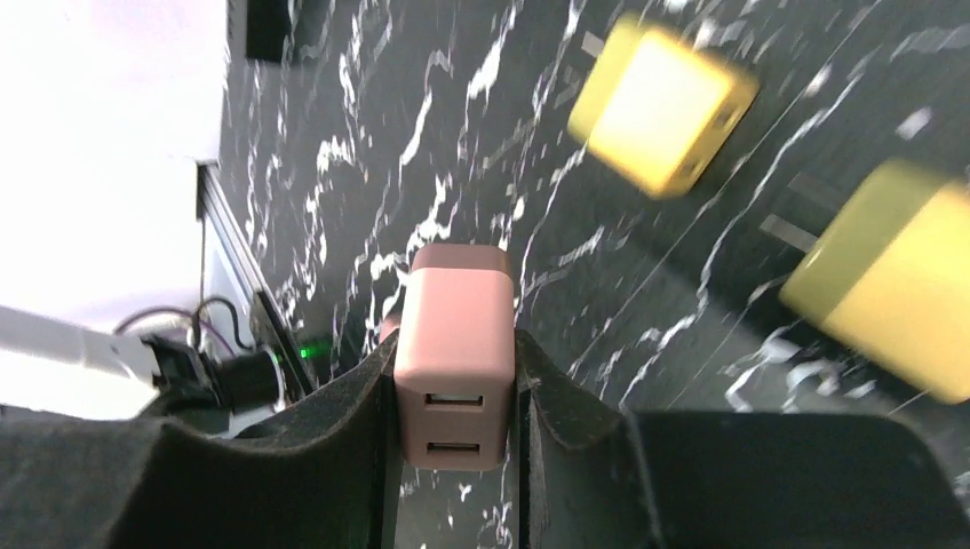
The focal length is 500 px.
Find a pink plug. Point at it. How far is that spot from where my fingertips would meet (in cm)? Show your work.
Where the fingertips would meet: at (459, 338), depth ≈ 14.9 cm
Pink plug: at (455, 336), depth ≈ 11.3 cm
Forward = object depth - fingertip depth = 11.3 - 14.9 = -3.6 cm
Right of the fingertips ≈ 0.1 cm
Down from the fingertips ≈ -0.5 cm
Total distance = sqrt(forward^2 + right^2 + down^2) = sqrt((-3.6)^2 + 0.1^2 + (-0.5)^2) = 3.6 cm
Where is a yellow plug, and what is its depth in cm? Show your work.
Location: (665, 100)
Edge pixels: (591, 71), (719, 147)
Apparent size = sqrt((719 - 591)^2 + (147 - 71)^2) = 149 px
Real size ≈ 4.8 cm
Depth = focal length * real size / apparent size = 500 * 4.8 / 149 = 16.1 cm
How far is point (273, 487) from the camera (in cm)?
5.4
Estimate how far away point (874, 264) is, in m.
0.117
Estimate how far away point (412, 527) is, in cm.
37.6
